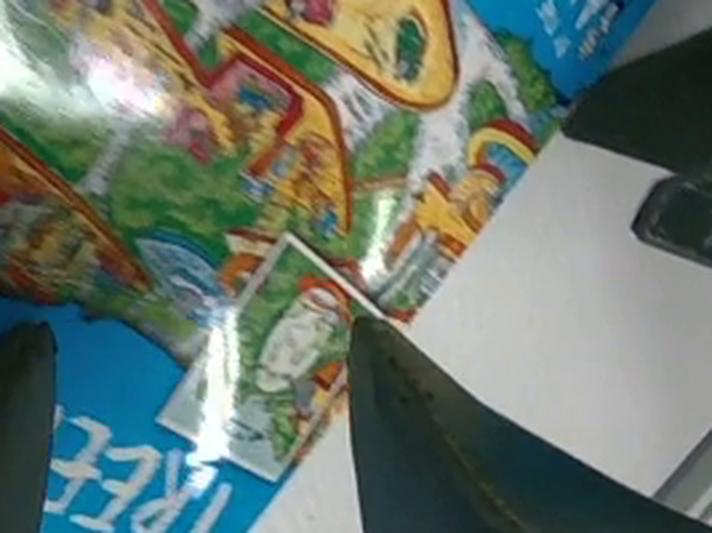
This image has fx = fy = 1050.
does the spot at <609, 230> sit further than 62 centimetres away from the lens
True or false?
false
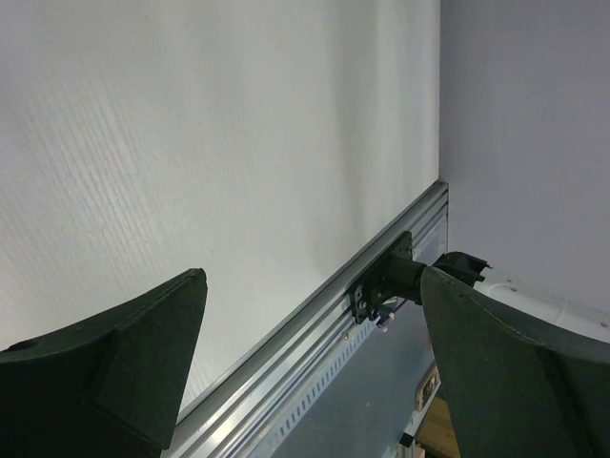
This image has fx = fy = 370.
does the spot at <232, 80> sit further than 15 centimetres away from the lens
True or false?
true
